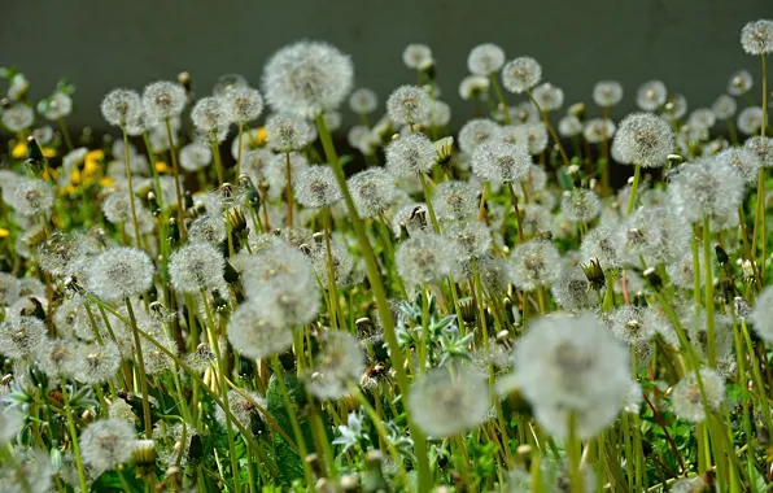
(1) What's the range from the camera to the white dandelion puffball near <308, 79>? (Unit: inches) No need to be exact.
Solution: approx. 28 in
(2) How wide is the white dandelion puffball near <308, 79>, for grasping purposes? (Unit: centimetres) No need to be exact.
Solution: approx. 4 cm
